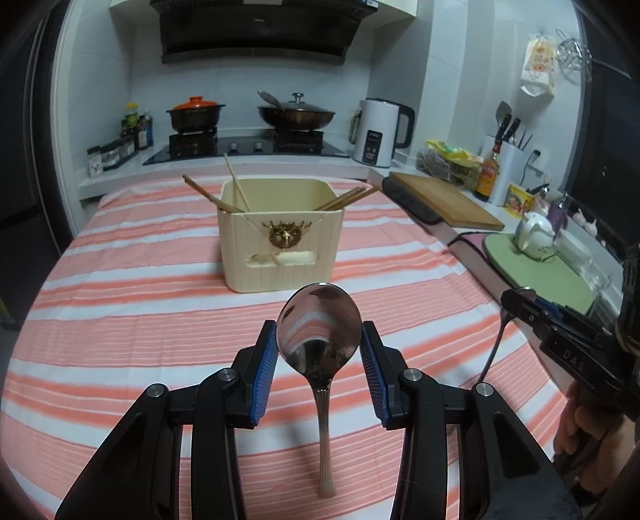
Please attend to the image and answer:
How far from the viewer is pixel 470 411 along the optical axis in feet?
0.193

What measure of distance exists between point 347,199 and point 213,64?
115.1 centimetres

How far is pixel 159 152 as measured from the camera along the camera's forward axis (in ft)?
2.529

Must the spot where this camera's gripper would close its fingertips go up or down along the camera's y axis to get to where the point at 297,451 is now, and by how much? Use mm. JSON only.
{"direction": "down", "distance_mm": 137}

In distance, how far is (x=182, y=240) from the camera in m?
0.414

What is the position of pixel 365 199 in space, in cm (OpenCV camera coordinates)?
(13.1, -18.1, 66.0)

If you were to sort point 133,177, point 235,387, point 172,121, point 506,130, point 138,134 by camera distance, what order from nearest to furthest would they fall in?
point 235,387
point 133,177
point 506,130
point 172,121
point 138,134

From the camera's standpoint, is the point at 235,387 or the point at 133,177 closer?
the point at 235,387

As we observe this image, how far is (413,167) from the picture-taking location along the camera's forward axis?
911mm

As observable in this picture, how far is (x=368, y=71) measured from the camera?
3.365 feet

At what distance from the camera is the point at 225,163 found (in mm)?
653

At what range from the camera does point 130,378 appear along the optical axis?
198mm

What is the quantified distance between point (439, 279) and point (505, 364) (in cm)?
19.8

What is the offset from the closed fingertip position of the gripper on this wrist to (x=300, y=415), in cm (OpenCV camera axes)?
(-1.7, 11.3, 8.0)

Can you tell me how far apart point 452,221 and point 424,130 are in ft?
1.989

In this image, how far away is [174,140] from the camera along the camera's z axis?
74.4 cm

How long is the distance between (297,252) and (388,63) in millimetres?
1161

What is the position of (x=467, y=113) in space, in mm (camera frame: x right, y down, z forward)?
(614, -619, 735)

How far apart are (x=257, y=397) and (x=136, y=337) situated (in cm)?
27.6

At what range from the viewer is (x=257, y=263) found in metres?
0.315

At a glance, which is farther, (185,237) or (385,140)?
(385,140)

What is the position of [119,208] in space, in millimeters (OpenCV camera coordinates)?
(-535, -153, 495)

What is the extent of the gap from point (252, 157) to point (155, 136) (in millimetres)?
731

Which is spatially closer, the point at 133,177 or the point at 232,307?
the point at 232,307

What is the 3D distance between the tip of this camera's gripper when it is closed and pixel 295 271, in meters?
0.207

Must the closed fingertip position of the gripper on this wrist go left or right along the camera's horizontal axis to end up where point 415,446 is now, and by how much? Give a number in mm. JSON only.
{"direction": "right", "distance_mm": 25}

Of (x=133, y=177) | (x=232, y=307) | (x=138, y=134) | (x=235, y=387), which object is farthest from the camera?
(x=138, y=134)
